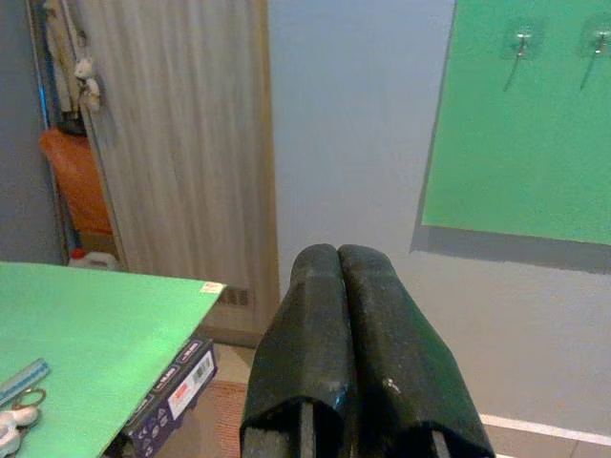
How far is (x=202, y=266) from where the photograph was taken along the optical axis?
1019 millimetres

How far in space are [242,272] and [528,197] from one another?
662 mm

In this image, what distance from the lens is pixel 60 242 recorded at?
44.23 inches

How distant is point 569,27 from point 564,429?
31.93 inches

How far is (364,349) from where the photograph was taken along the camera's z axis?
0.062 metres

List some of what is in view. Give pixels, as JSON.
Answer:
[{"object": "keys", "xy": [14, 420]}]

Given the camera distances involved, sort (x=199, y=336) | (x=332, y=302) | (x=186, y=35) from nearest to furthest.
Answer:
(x=332, y=302) < (x=199, y=336) < (x=186, y=35)

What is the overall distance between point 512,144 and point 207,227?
683 mm

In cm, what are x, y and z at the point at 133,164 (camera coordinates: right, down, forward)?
(-41.9, -15.3, 92.8)

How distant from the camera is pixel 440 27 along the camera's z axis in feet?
1.849

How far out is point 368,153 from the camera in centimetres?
67.7

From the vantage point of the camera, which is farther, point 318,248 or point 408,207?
point 408,207

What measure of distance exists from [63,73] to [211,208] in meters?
0.517

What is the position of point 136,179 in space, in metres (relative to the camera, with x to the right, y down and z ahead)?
(-0.416, -0.118, 0.943)

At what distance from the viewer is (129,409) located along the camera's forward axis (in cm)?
37.2

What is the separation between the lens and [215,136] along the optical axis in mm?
860

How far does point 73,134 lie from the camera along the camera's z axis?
996 millimetres

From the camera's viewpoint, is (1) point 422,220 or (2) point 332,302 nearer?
(2) point 332,302
